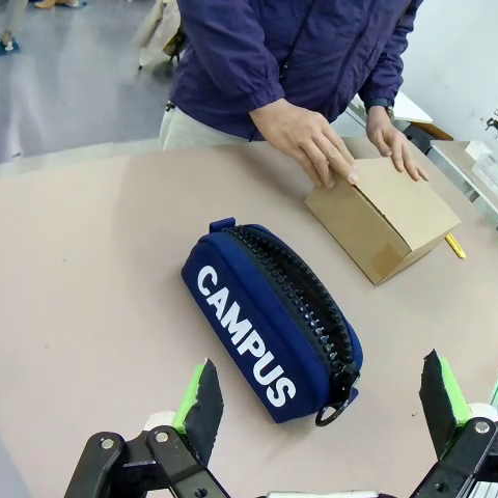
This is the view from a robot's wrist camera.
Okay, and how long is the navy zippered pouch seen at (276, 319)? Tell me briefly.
The estimate for the length of the navy zippered pouch seen at (276, 319) is 224 mm.
